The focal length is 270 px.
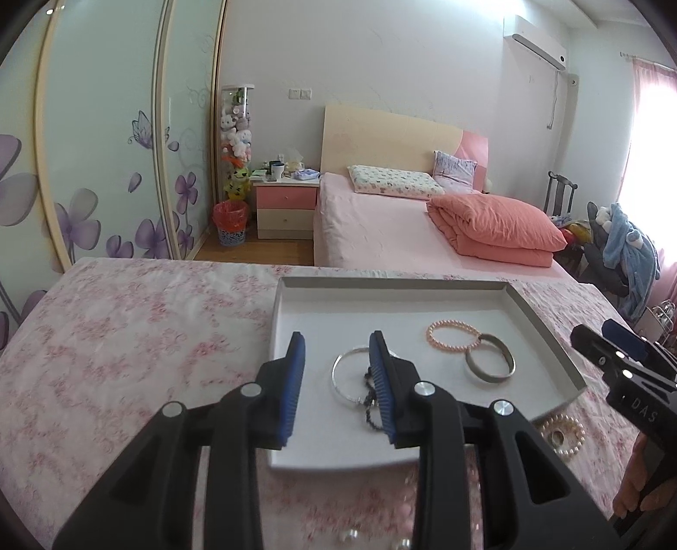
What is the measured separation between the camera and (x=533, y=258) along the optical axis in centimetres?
111.1

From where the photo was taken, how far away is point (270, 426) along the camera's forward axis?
67 mm

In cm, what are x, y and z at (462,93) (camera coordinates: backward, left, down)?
(-173.2, -107.9, -158.3)

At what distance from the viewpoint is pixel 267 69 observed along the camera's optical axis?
60.73 inches

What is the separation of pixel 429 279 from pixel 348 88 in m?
2.009

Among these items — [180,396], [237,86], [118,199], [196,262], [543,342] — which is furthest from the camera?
[237,86]

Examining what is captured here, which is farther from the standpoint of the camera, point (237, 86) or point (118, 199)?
point (237, 86)

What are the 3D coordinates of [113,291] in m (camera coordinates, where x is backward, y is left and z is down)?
(-0.279, 0.323, 0.023)

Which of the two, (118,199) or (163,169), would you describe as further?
(163,169)

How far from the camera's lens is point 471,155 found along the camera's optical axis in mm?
1982

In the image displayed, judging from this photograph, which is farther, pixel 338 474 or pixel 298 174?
pixel 298 174

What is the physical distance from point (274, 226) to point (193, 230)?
0.609 metres

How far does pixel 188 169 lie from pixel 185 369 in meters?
1.700

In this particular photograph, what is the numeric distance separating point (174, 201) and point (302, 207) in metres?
0.899

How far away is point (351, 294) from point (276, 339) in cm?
11.0

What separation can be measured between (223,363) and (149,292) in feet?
0.552

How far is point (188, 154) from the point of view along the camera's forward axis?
4.600 ft

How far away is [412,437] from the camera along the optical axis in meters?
0.066

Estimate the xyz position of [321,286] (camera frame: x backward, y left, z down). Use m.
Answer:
(-0.308, 0.020, 0.013)

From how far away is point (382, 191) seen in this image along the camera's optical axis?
5.511ft

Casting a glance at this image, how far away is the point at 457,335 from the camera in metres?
0.287

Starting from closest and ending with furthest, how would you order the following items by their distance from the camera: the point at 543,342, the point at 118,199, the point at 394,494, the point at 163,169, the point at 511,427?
the point at 511,427 < the point at 394,494 < the point at 543,342 < the point at 118,199 < the point at 163,169

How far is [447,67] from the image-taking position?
160.1cm
